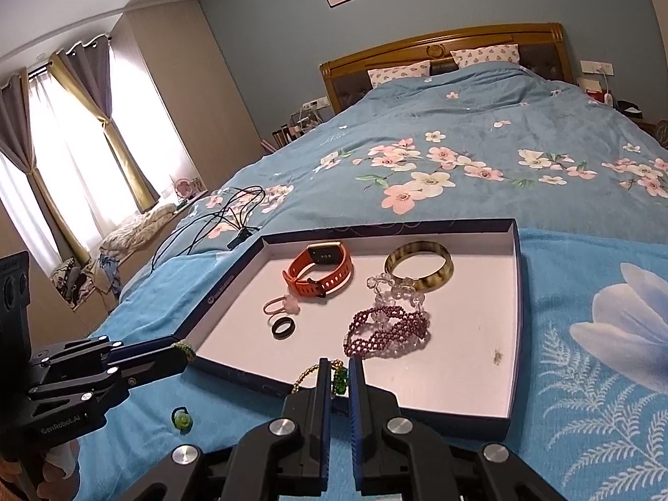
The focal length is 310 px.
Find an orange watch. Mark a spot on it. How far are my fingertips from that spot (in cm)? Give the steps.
Where the fingertips would meet: at (339, 376), depth ≈ 12.9 cm
Orange watch: at (328, 252), depth ≈ 32.1 cm
Forward = object depth - fingertip depth = 32.1 - 12.9 = 19.2 cm
Right of the fingertips ≈ -1.0 cm
Down from the fingertips ≈ -7.6 cm
Straight-line distance = √(forward² + right² + down²) = √(19.2² + (-1.0)² + (-7.6)²) = 20.7 cm
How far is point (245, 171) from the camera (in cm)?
127.9
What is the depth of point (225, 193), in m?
1.144
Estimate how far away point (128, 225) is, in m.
2.009
